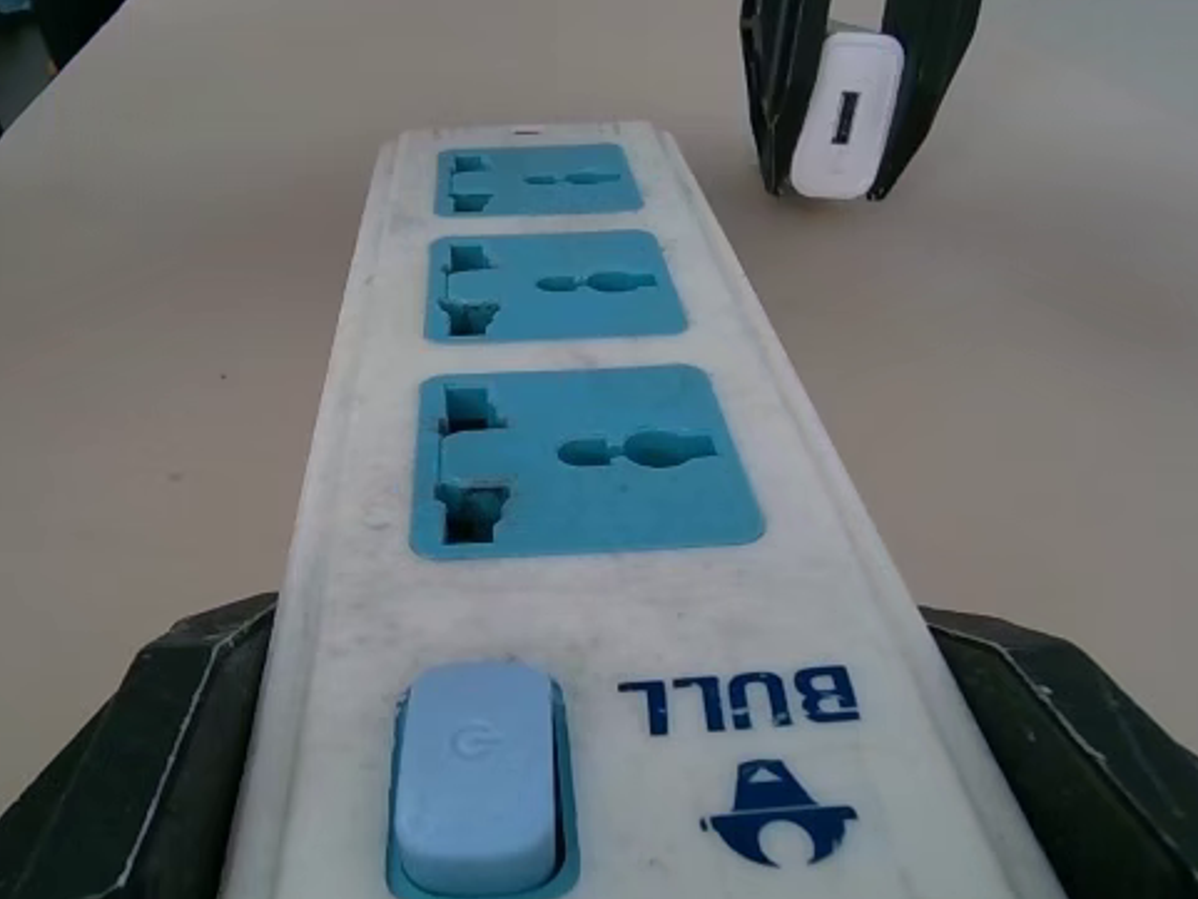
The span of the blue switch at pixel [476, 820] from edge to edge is 1.1cm.
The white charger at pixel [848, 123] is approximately 2.0cm in width.
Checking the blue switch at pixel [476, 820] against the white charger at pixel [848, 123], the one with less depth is the blue switch.
